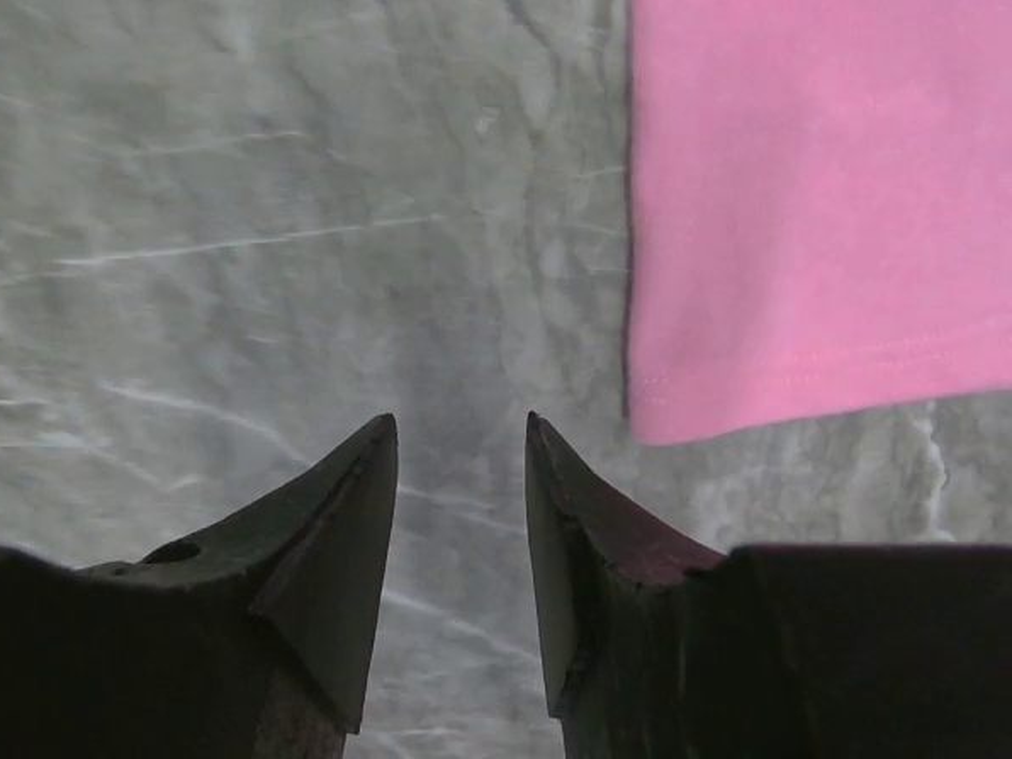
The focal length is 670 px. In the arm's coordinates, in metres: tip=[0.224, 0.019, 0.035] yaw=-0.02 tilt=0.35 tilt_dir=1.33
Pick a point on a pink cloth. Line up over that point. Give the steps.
Pink cloth: pixel (820, 148)
Going straight down, the gripper lands at: (453, 362)
Offset right in the image ≈ 0.085 m
Offset up in the image ≈ 0.054 m
Image right, in the arm's axes = (cos(yaw), sin(yaw)) = (cos(-0.02), sin(-0.02)) = (1.000, -0.020)
Image up, in the arm's axes = (-sin(yaw), cos(yaw)) = (0.020, 1.000)
Move = offset right × image right + offset up × image up = 0.085 × (1.000, -0.020) + 0.054 × (0.020, 1.000) = (0.086, 0.052) m
Goal = tip + move = (0.224, 0.019) + (0.086, 0.052) = (0.310, 0.071) m
Distance to move = √(0.086² + 0.052²) = 0.100 m
Lined up already (within 0.02 m)? 0.100 ≥ 0.02, so no
